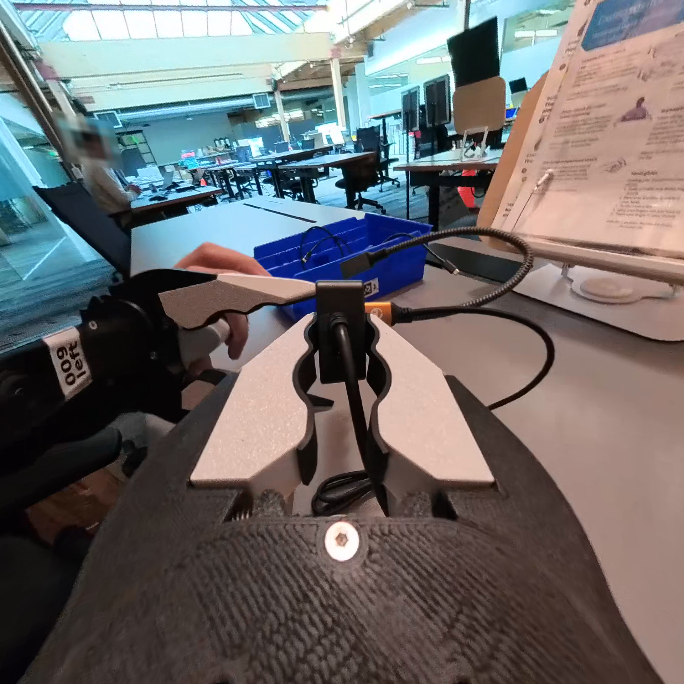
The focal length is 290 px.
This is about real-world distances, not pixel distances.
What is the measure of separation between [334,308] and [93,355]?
6.67 inches

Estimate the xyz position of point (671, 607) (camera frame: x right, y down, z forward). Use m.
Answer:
(0.199, 0.161, 0.174)

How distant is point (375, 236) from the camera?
67.0cm

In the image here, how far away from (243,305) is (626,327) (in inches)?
18.53

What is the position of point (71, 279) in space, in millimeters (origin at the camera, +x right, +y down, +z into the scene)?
(-3417, -795, 3629)

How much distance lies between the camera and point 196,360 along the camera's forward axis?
21.1 cm

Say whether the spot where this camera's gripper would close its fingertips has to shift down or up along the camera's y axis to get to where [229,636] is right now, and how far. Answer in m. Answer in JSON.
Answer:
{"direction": "down", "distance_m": 0.055}

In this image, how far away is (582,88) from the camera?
35.1 centimetres

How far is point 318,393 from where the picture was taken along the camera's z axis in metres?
0.366

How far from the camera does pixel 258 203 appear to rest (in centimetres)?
156.8

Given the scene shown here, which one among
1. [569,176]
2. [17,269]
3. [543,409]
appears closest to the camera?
[543,409]

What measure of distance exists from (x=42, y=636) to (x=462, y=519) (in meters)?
0.325

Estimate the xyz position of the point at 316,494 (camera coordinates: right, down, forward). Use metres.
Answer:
(-0.023, 0.137, 0.257)

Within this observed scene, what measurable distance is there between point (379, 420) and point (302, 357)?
1.47 inches

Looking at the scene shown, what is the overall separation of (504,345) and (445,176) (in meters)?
2.043

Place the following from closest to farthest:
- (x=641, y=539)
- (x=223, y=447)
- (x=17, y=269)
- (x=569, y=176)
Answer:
(x=223, y=447) → (x=641, y=539) → (x=569, y=176) → (x=17, y=269)

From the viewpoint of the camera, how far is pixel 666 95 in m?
0.299

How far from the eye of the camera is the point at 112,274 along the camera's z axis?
338.4 centimetres

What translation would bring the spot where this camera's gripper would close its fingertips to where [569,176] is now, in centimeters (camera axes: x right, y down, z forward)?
(28.7, -19.5, 21.0)

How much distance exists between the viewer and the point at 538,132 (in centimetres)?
38.8

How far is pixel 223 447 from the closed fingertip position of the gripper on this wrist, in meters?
0.096

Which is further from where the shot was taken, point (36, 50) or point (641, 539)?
point (36, 50)

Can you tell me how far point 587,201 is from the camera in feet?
1.135

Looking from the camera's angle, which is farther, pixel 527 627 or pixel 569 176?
pixel 569 176

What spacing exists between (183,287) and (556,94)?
20.16 inches

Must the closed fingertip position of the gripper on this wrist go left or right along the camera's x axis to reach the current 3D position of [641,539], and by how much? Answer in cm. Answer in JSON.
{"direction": "right", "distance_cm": 21.0}

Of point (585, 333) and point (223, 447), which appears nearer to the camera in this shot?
point (223, 447)
